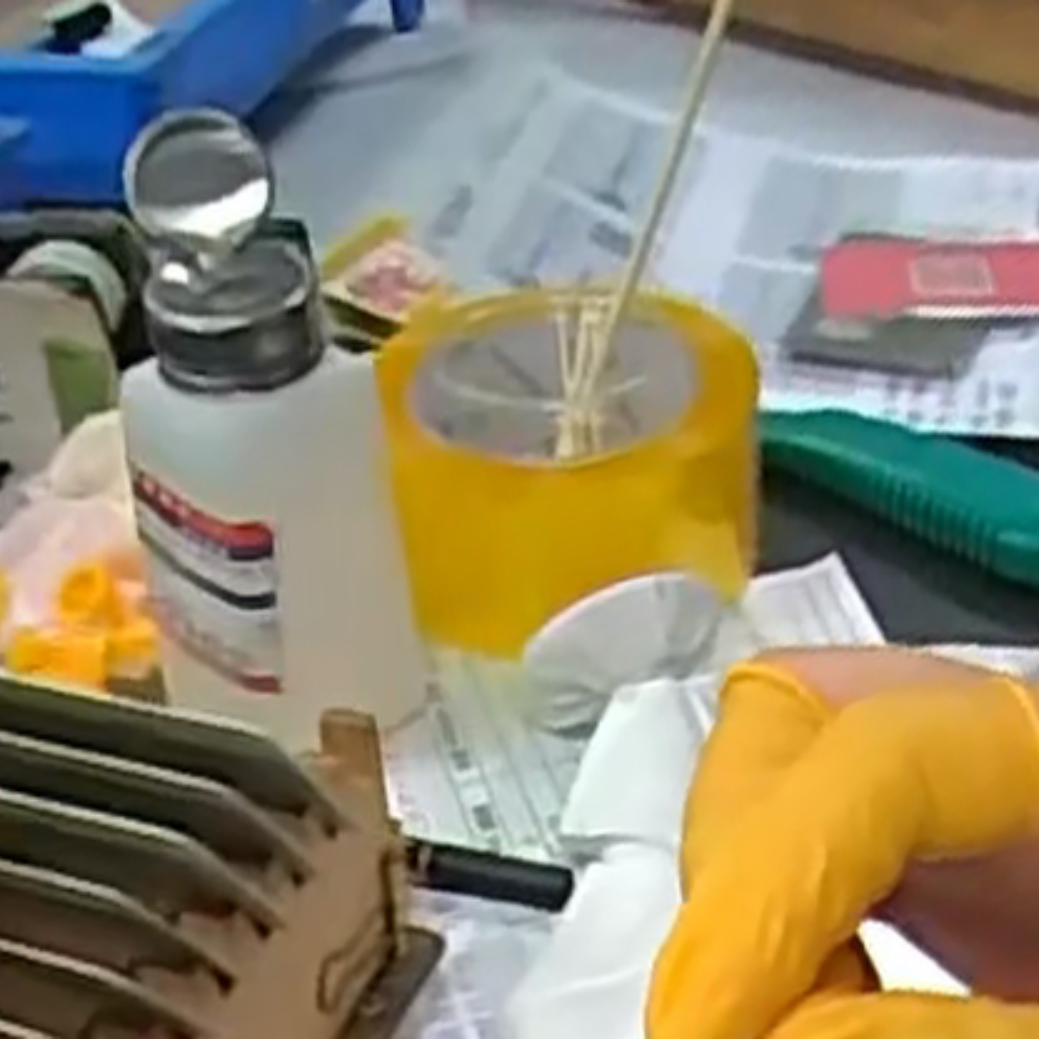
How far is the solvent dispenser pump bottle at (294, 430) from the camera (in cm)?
46.4
